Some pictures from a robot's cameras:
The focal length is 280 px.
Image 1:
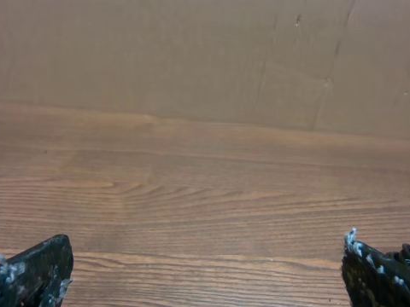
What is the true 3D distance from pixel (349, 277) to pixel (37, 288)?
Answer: 9.7cm
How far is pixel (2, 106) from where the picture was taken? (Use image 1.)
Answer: 57.0cm
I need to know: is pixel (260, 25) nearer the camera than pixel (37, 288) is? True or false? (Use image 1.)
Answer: False
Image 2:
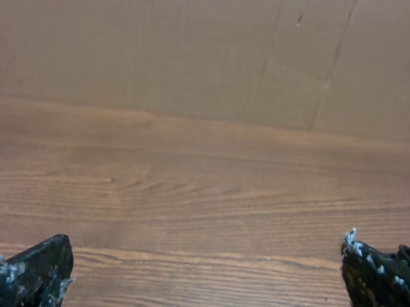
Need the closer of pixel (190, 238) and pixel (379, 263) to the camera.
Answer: Pixel (379, 263)
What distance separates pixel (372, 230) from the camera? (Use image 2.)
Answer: 37.1cm
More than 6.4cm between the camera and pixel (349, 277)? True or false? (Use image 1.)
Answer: True
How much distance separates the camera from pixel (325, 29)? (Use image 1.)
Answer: 55.0cm
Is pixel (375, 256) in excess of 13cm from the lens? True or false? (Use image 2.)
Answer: False
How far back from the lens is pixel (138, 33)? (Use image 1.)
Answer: 53.9cm
